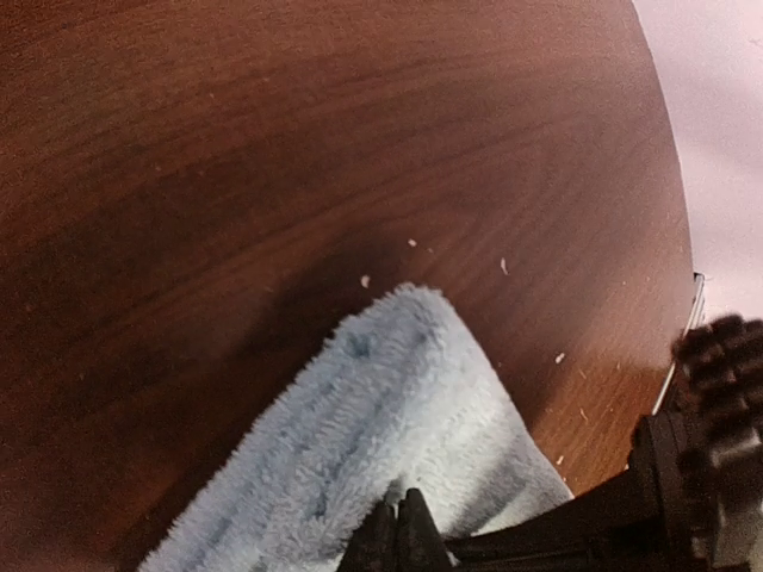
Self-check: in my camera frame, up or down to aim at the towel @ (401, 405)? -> Up
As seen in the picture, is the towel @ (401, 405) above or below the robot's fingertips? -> Above
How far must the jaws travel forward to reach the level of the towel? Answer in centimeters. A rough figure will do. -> About 1 centimeter
